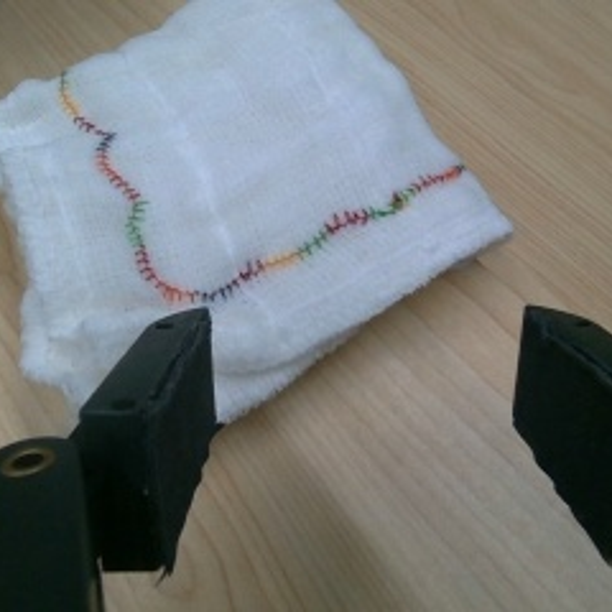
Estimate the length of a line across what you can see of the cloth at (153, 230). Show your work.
True size ≈ 13.2 cm
Opposite edges: (24, 319), (392, 66)
Size in the image = √((392 - 24)² + (319 - 66)²) = 447 px
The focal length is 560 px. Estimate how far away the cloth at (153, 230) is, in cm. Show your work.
Depth = focal length × true size / size in the image = 560 × 13.2 / 447 = 16.5 cm
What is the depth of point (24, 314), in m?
0.14
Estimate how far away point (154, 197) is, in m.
0.16
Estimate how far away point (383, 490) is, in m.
0.15
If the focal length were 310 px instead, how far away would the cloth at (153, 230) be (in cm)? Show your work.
Depth = focal length × true size / size in the image = 310 × 13.2 / 447 = 9.2 cm
